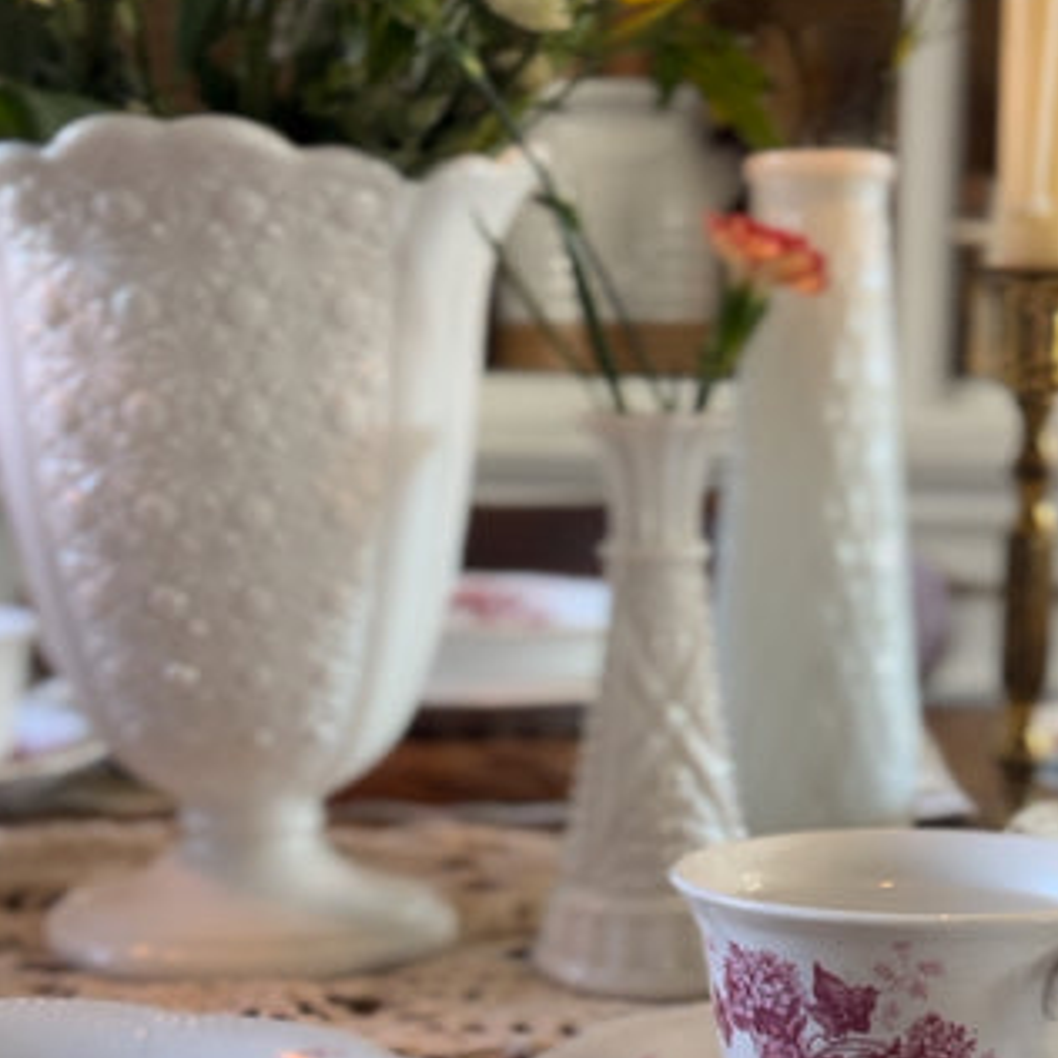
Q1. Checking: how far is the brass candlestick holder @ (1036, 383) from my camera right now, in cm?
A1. 114.6 cm

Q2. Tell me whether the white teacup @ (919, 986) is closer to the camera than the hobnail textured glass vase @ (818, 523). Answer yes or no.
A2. yes

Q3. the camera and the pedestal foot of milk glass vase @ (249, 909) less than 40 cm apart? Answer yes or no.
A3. no

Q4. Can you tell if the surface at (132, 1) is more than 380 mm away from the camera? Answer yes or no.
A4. yes

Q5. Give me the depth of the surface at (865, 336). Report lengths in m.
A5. 1.043 m

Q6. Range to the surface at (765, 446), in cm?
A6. 104.1 cm

